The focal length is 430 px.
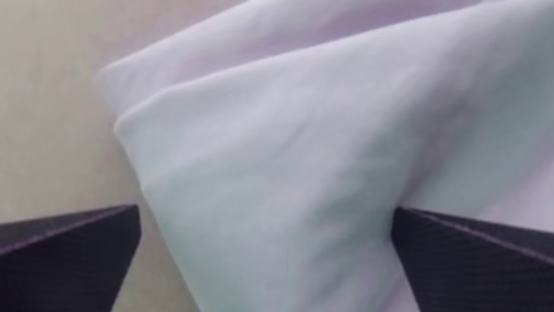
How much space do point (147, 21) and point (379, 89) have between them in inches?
3.71

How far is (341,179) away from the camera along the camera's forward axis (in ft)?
0.344

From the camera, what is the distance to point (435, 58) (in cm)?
10.8

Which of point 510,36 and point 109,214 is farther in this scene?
point 510,36

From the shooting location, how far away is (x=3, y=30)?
0.447 feet

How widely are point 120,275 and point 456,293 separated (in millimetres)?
78

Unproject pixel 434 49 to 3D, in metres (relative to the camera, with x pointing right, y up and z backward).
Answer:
(0.042, 0.028, -0.108)

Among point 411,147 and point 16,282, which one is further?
point 411,147

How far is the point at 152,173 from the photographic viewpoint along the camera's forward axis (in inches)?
4.37

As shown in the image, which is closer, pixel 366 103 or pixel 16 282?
pixel 16 282

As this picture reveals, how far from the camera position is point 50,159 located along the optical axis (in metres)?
0.135

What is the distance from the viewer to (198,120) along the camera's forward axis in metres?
0.110

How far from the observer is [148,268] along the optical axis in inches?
5.44

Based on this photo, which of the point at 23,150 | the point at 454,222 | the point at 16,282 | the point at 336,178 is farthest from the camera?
the point at 23,150

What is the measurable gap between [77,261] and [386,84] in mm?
83

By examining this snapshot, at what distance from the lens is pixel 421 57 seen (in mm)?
108

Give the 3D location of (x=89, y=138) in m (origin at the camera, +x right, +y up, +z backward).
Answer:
(-0.065, 0.005, -0.140)

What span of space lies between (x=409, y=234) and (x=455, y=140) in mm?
34

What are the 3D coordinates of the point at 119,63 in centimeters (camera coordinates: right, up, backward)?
(-5.3, 3.1, -13.7)

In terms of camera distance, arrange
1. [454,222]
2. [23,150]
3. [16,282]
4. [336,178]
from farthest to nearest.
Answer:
[23,150], [336,178], [454,222], [16,282]

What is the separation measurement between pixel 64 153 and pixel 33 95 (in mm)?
25

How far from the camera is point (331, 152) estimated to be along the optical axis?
0.344 feet
